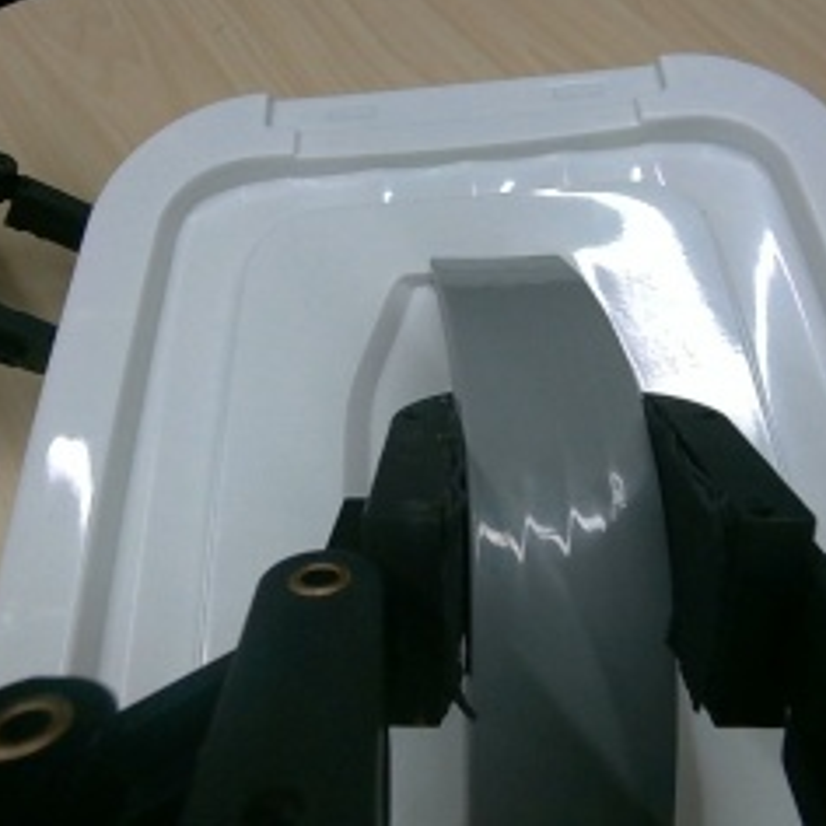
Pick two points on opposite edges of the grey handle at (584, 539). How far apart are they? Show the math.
Actual size: about 2.2 cm
Opposite edges: (470, 547), (666, 535)
Size in pixels = sqrt((666 - 470)^2 + (547 - 535)^2) = 196 px
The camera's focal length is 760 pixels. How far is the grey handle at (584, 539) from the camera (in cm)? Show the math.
Distance = focal length * actual size / size in pixels = 760 * 2.2 / 196 = 8.5 cm
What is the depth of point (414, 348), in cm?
15.5
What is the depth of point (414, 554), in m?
0.073
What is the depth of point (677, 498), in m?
0.083
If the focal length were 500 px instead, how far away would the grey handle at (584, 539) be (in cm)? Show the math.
Distance = focal length * actual size / size in pixels = 500 * 2.2 / 196 = 5.6 cm
